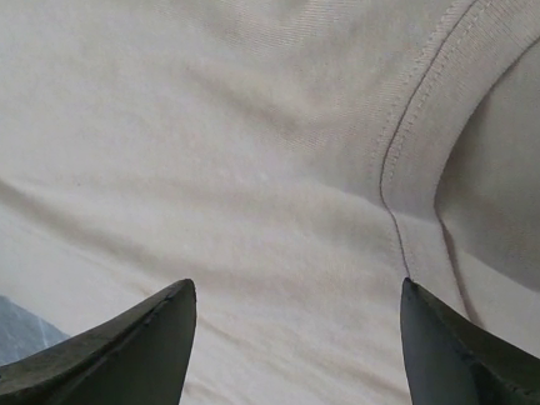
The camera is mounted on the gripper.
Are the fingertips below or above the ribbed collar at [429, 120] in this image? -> below
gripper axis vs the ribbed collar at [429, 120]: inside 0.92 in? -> no
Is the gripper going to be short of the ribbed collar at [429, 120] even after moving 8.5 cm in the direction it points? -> no
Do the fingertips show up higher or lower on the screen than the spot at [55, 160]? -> lower
